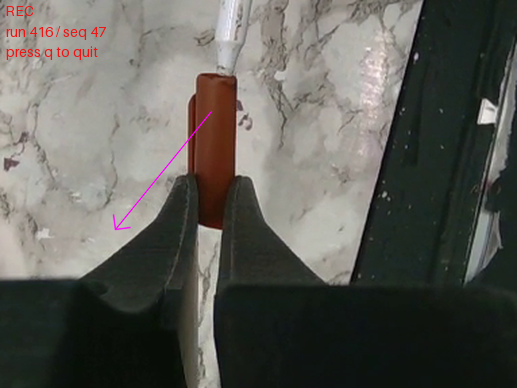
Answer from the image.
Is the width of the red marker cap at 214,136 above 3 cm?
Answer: No.
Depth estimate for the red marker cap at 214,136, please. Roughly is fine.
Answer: The red marker cap at 214,136 sits about 14 cm away.
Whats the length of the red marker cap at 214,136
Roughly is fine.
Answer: It measures roughly 4 cm.
